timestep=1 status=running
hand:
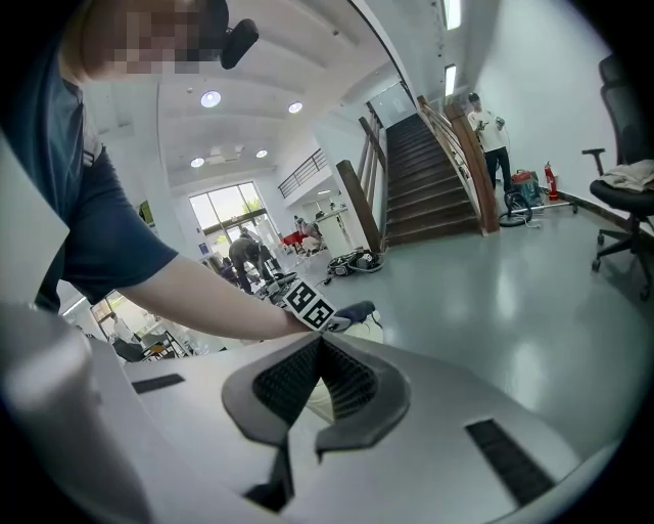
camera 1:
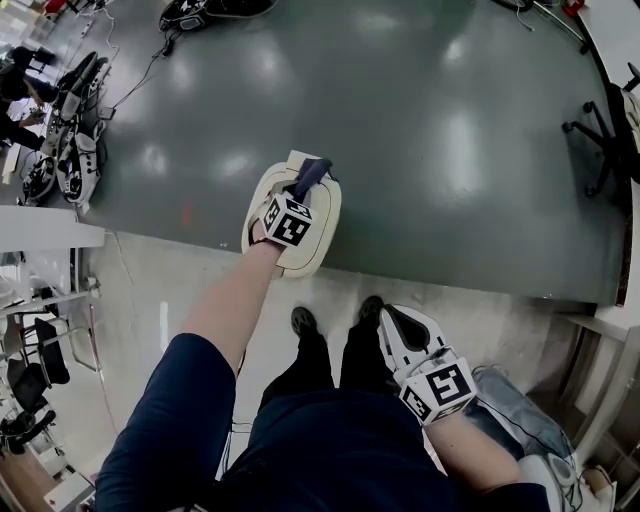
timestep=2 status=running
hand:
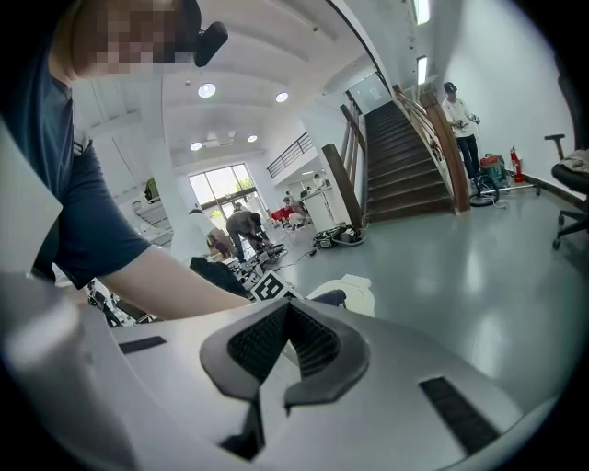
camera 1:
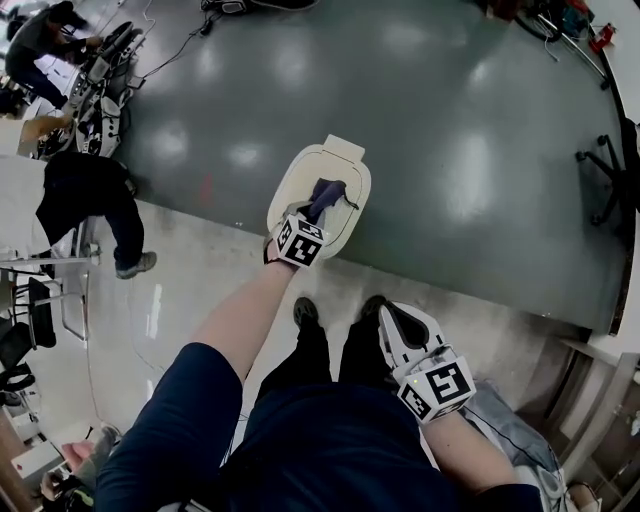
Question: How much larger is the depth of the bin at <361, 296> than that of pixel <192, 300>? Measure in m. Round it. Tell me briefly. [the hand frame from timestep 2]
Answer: Just about 0.2 m.

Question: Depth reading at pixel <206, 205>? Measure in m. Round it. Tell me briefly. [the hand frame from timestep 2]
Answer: Depth: 6.4 m.

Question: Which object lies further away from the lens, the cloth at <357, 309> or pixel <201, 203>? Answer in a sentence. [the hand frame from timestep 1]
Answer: Pixel <201, 203> sits farther back.

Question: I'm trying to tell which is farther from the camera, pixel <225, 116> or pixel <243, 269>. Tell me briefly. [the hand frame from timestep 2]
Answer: pixel <225, 116>

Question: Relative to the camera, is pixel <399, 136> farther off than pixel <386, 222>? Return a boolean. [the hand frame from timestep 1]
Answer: True

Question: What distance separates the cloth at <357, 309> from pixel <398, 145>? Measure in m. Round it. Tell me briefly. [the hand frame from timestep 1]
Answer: Around 4.4 m, point to point.

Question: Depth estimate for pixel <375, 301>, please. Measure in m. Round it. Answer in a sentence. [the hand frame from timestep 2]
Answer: It's roughly 0.8 m from the lens.

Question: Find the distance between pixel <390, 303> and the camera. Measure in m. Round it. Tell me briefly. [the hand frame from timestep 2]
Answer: 0.7 m or so.

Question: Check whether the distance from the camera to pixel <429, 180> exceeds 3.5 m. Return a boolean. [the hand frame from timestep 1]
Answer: False

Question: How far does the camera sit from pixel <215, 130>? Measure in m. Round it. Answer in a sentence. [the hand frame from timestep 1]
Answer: It's 3.8 m away.

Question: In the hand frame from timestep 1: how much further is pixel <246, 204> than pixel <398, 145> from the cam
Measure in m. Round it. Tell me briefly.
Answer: Roughly 4.0 m farther from the camera.

